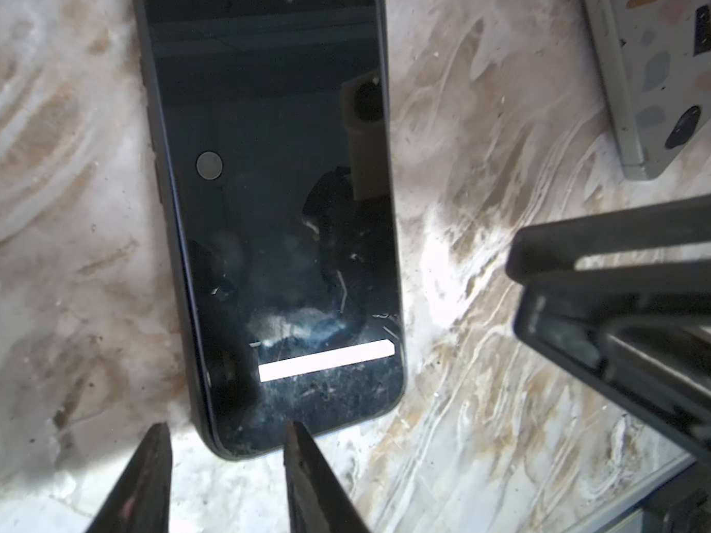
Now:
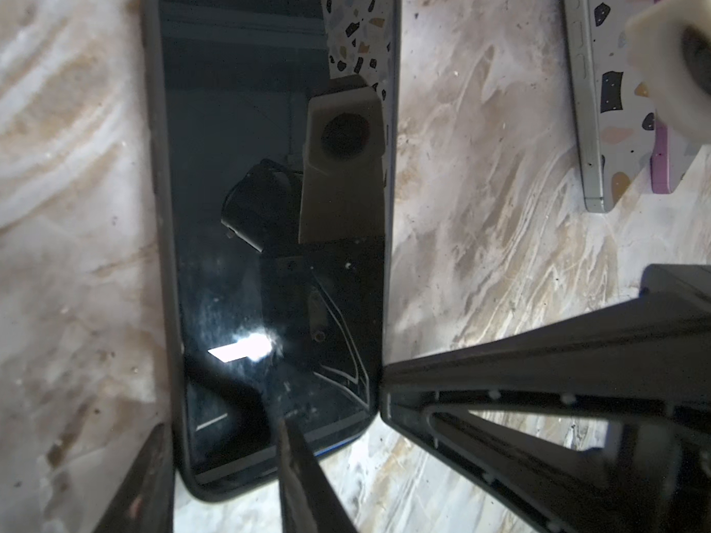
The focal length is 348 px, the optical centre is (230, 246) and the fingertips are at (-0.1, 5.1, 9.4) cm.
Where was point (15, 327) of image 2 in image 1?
[20, 317]
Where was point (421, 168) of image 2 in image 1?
[400, 154]
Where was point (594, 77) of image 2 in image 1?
[618, 33]
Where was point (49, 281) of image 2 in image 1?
[44, 280]
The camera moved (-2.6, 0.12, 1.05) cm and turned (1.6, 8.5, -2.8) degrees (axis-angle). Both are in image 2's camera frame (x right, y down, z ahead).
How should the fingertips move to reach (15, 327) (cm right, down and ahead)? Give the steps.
In image 1: (20, 317)
Lens distortion: small
With the camera's turn undone = (20, 317) rotated by (-1.6, -8.5, 2.8) degrees = (-64, 323)
Shift in x = -64 - 15 = -79 px
Pixels from centre = -64 - 230 = -294 px
Depth = (focal length × move right - pixels from centre × move ahead) / shift = (348 × (-2.6) - (-294) × 1.05) / (-79) = (-904.8 - (-308.7)) / (-79) = -596.1 / (-79) = 7.5 cm
Right of the camera ≈ -4.7 cm
Down from the camera ≈ 1.6 cm
From the fingertips = (right, down, depth) - fingertips = (-4.7, 1.6, 7.5) - (-0.1, 5.1, 9.4) = (-4.6, -3.5, -1.9) cm
Between the fingers? no
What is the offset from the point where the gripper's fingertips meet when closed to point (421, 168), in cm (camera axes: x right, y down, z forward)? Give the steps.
In image 1: (400, 154)
Lens distortion: small
With the camera's turn undone = (400, 154) rotated by (-1.6, -8.5, 2.8) degrees = (343, 176)
Shift in x = 343 - 421 = -78 px
Pixels from centre = 343 - 230 = 113 px
Depth = (focal length × move right - pixels from centre × move ahead) / shift = (348 × (-2.6) - 113 × 1.05) / (-78) = (-904.8 - 118.65) / (-78) = -1023.45 / (-78) = 13.1 cm
Right of the camera = (x - centre x) × depth / focal length = (421 - 230) × 13.1 / 348 = 7.2 cm
Down from the camera = (y - centre y) × depth / focal length = (168 - 246) × 13.1 / 348 = -2.9 cm
From the fingertips = (right, down, depth) - fingertips = (7.2, -2.9, 13.1) - (-0.1, 5.1, 9.4) = (7.3, -8.0, 3.7) cm
Between the fingers? no
